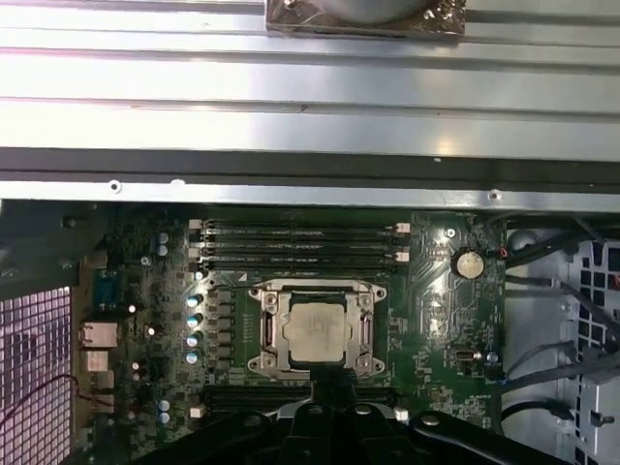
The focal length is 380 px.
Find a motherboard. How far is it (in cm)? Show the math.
Location: (220, 302)
Endpoints: (80, 334), (502, 334)
Size in the image = 502 - 80 = 422 px
Physical size ~ 30.5 cm
Distance from the camera = focal length * physical size / size in the image = 380 * 30.5 / 422 = 27.5 cm
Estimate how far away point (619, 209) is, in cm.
14.3
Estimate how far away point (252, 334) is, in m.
0.29
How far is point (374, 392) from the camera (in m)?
0.29
